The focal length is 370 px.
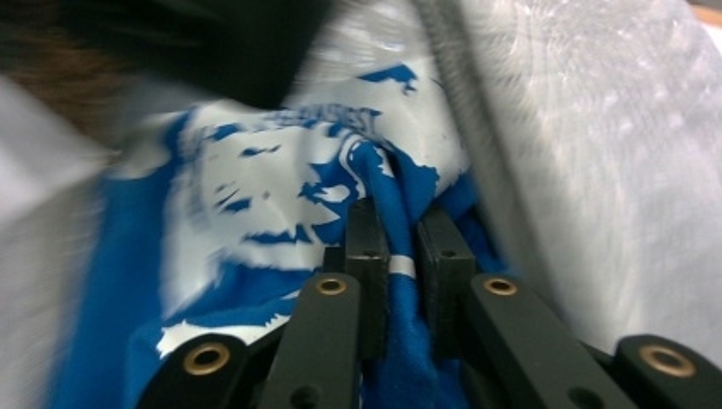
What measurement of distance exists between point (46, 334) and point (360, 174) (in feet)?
0.376

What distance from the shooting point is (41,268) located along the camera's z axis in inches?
5.65

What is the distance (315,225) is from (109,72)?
0.148 m

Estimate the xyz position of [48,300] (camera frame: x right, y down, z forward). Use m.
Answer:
(-0.110, 0.034, 0.130)

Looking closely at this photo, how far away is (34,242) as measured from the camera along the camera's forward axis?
0.154 metres

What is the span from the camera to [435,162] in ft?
0.305

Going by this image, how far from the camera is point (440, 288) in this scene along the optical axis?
7.3 centimetres

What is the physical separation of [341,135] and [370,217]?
2.8 cm

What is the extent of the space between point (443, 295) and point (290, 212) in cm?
4.7

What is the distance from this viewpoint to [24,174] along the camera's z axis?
0.590ft

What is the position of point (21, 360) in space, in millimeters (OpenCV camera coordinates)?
(-103, 47, 112)

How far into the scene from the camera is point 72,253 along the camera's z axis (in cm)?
14.8

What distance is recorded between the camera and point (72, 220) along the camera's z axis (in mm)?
161

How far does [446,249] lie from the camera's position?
76 millimetres

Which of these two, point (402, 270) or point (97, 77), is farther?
point (97, 77)

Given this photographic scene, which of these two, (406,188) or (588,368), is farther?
(406,188)

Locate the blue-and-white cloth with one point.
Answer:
[281, 196]

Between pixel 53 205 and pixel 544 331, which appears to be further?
pixel 53 205
